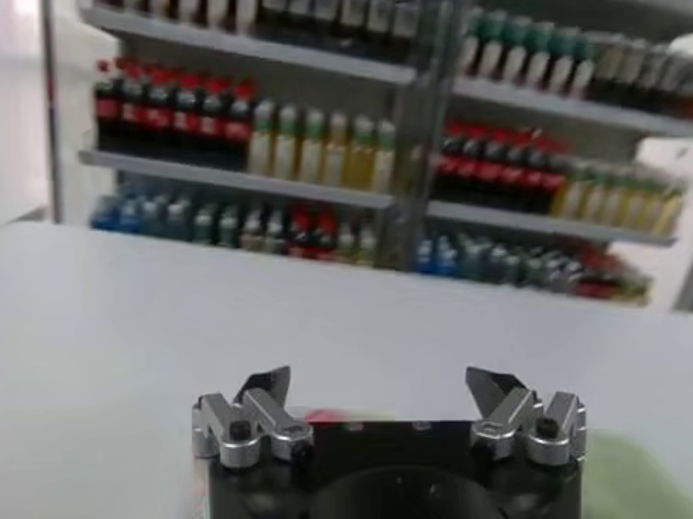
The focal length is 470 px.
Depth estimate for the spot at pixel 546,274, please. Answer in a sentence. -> It's roughly 152 centimeters from the lens.
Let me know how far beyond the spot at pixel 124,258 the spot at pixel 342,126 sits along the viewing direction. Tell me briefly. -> Around 84 centimeters deeper.
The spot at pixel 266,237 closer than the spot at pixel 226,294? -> no
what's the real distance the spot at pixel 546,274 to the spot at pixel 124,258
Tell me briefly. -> roughly 135 centimeters
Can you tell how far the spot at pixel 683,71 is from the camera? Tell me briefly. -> Approximately 139 centimeters.
